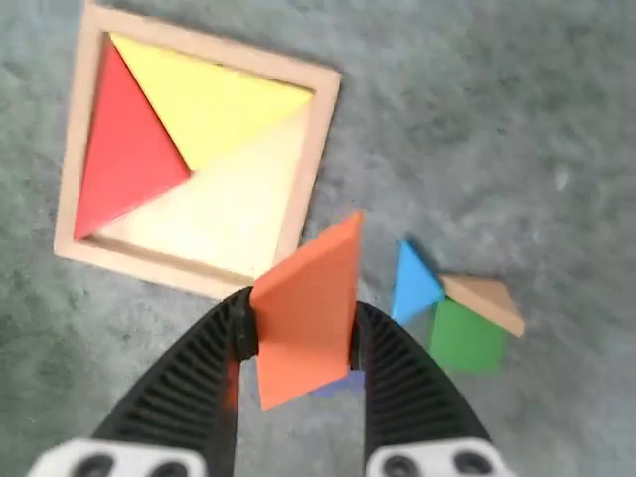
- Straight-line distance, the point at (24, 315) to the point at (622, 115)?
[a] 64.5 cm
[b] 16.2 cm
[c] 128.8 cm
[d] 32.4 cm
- d
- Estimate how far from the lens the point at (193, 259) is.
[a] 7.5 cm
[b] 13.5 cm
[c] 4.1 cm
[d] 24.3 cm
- d
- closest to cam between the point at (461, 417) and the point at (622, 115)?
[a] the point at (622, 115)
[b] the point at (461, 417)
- b
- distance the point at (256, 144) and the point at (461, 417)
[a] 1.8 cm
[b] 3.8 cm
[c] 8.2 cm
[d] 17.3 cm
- d
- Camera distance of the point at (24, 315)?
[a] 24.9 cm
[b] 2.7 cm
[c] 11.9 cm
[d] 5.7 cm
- a
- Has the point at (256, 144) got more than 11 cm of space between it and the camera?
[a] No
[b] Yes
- b
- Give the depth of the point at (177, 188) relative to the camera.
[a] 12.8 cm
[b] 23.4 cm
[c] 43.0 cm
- b
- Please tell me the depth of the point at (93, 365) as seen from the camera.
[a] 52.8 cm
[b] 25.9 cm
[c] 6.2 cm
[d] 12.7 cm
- b
